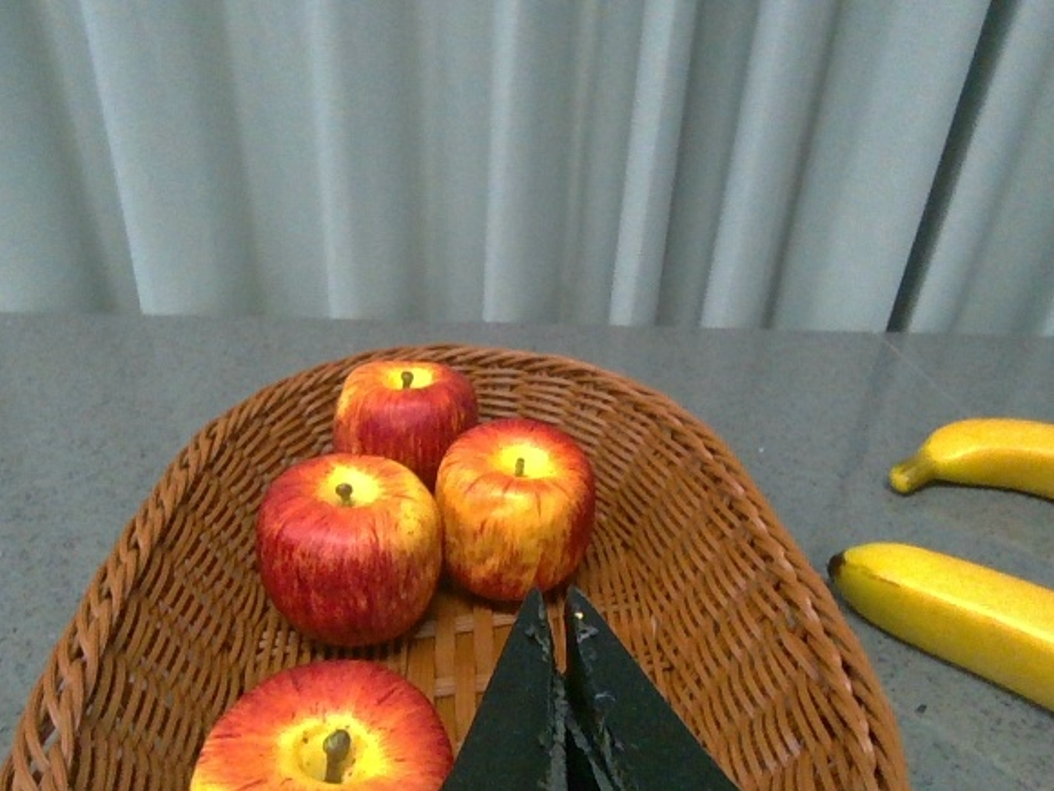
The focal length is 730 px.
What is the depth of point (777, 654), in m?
0.231
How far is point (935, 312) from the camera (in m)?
0.618
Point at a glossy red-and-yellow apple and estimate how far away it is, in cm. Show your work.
Position in the image: (516, 479)
Opposite edges: (515, 418), (515, 599)
Apparent size = 599 - 418 = 181 px
Physical size ≈ 7.6 cm
Distance = focal length * physical size / apparent size = 730 * 7.6 / 181 = 30.7 cm
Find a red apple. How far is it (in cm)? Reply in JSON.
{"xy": [347, 525], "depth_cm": 25.2}
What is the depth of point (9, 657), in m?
0.295
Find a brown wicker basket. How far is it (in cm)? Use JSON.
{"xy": [697, 576], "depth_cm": 28.7}
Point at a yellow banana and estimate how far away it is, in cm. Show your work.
Position in the image: (971, 615)
Opposite edges: (932, 654), (975, 562)
Apparent size = sqrt((975 - 932)^2 + (654 - 562)^2) = 102 px
Physical size ≈ 4.2 cm
Distance = focal length * physical size / apparent size = 730 * 4.2 / 102 = 30.1 cm
